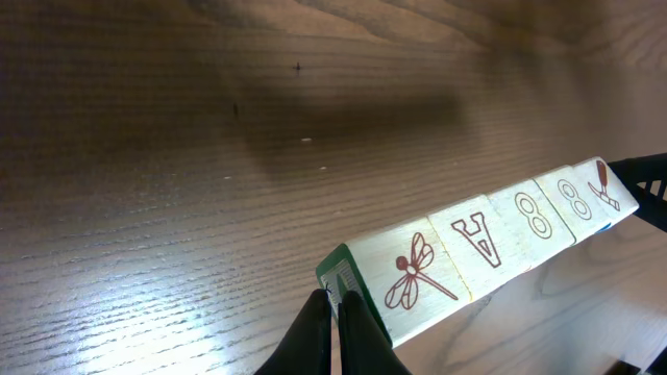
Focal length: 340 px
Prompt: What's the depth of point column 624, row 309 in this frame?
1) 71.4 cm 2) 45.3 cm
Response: 2

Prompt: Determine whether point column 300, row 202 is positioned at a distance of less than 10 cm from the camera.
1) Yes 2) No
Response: 2

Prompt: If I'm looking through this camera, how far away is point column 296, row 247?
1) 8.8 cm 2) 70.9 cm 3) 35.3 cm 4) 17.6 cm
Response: 4

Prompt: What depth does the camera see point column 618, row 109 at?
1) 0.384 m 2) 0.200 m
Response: 1

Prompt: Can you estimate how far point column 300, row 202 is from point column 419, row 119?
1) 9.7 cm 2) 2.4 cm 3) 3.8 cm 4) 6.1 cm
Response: 1

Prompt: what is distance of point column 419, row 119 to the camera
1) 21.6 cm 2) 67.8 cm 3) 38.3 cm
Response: 1

